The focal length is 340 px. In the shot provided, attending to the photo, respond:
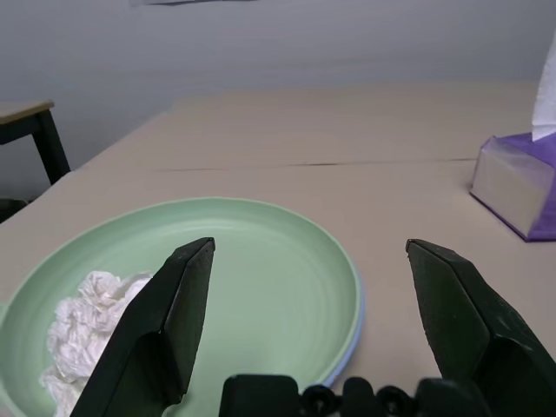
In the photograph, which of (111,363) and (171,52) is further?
(171,52)

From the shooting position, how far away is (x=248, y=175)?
0.41m

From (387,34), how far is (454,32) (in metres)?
0.23

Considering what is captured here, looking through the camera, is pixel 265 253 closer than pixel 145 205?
Yes

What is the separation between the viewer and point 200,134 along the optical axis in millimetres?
600

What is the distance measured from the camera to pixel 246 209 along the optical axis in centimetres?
27.6

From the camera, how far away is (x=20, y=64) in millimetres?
1309

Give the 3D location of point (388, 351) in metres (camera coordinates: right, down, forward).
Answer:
(0.060, 0.076, 0.182)

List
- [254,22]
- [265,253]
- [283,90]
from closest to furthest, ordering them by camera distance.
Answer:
[265,253] < [283,90] < [254,22]

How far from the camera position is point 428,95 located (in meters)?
0.77

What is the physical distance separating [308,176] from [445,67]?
3.548ft

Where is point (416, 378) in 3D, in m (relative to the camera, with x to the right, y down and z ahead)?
(0.070, 0.084, 0.167)

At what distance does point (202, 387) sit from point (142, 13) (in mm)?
1364

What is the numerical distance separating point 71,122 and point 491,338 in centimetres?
166.3

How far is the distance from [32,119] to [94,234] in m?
0.94

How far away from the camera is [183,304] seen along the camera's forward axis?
8.8 centimetres

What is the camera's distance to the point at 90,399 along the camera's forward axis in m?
0.06

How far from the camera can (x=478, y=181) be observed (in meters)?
0.33

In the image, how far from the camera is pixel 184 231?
0.897 feet

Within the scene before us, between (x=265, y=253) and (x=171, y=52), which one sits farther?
(x=171, y=52)

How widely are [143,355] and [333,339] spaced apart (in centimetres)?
11.9

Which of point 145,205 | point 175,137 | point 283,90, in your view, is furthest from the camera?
point 283,90

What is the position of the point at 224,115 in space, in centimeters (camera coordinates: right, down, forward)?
(-11.0, -20.1, 72.2)
